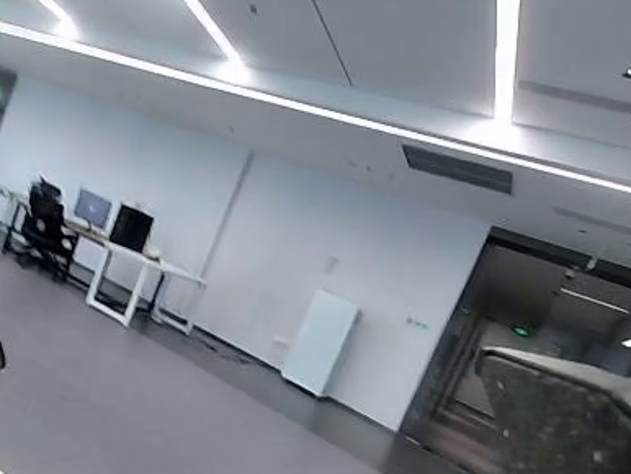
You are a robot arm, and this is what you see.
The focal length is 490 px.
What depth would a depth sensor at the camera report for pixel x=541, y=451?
About 3.1 inches
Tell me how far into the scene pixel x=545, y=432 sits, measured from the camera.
About 3.1 inches
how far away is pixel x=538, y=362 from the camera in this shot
About 3.3 inches
